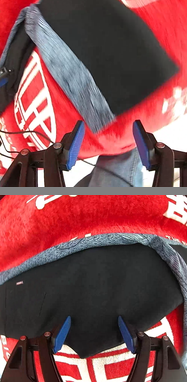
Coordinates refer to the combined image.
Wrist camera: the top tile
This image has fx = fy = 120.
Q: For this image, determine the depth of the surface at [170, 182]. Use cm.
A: 3.7 cm
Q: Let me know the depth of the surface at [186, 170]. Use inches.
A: 1.7 in
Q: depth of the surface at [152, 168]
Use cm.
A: 5.7 cm
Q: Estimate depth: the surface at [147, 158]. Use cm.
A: 6.3 cm
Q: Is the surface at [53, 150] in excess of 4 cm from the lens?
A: yes
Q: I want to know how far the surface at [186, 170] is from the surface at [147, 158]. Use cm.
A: 3.0 cm
